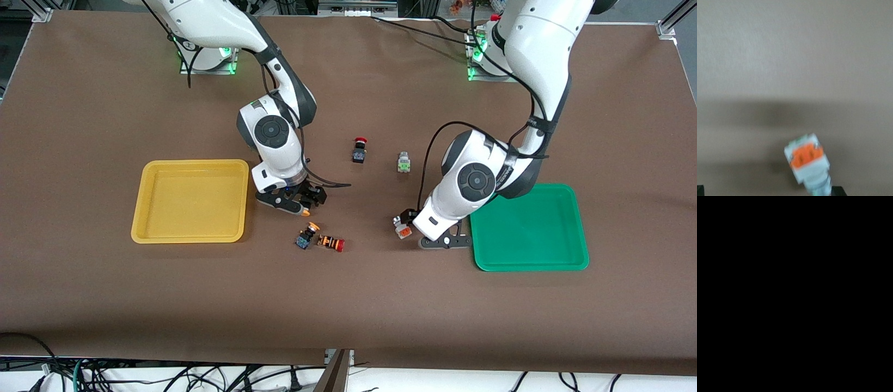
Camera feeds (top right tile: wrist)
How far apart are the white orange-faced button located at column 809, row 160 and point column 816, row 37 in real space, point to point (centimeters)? 13.2
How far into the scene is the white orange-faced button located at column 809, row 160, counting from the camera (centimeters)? 22.4
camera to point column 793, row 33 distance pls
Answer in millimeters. 237
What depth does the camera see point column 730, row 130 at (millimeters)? 236
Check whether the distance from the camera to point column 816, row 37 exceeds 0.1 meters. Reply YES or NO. YES
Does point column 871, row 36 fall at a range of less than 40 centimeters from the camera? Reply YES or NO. YES
